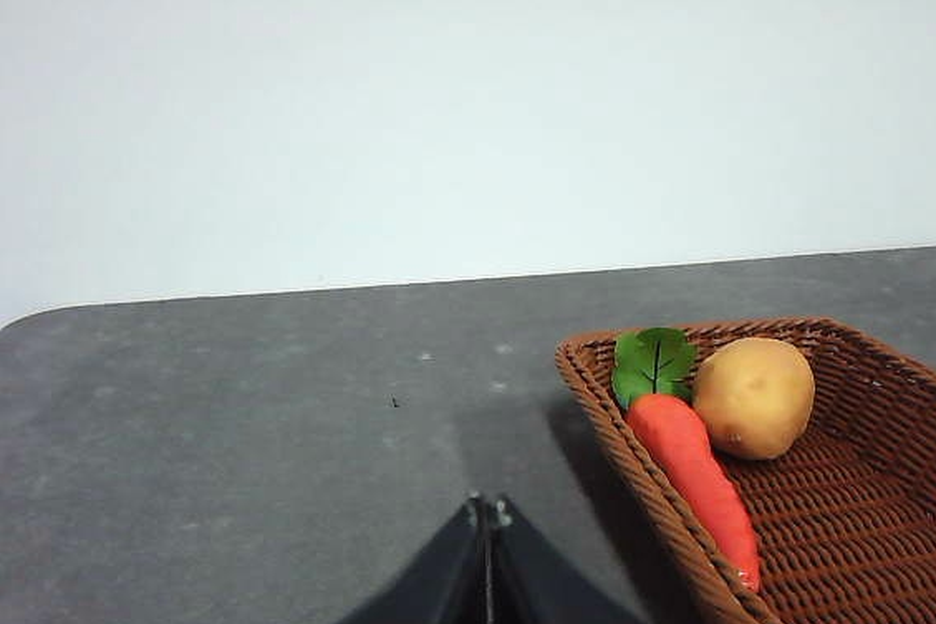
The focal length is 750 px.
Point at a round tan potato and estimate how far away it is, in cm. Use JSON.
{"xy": [752, 388], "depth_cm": 39.5}
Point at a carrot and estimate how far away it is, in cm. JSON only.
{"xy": [665, 424], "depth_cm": 39.0}
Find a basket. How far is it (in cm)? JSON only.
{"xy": [878, 517], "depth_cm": 37.0}
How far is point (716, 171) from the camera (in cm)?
78.0
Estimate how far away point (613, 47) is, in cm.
70.7
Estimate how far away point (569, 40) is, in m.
0.697
